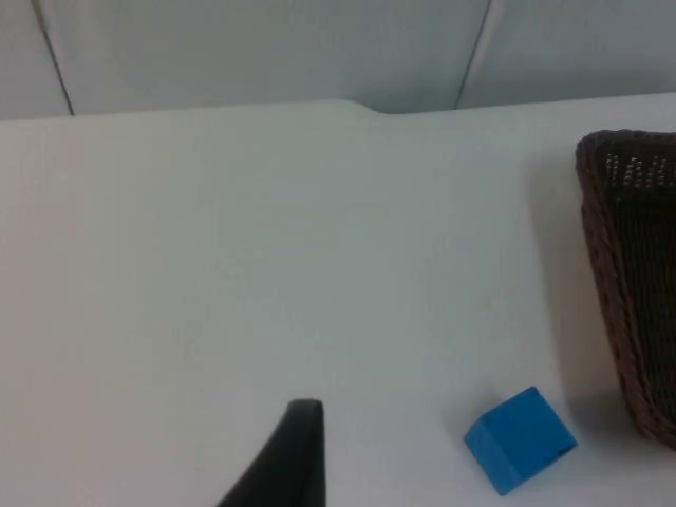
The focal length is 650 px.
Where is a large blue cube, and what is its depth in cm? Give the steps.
Position in the image: (520, 438)
Endpoints: (479, 464), (556, 413)
Size in pixels = √((556 - 479)² + (464 - 413)²) = 92 px
Actual size ≈ 6.7 cm
Depth = focal length × actual size / size in pixels = 650 × 6.7 / 92 = 47.3 cm
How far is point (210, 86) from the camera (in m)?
0.627
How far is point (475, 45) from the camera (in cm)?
65.5
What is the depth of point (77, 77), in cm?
58.8
